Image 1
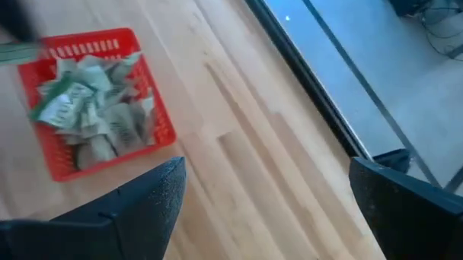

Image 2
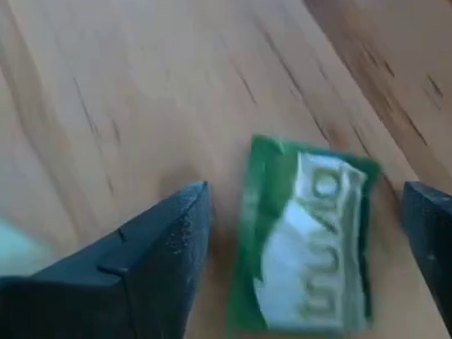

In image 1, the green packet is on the left.
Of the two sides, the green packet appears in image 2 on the right.
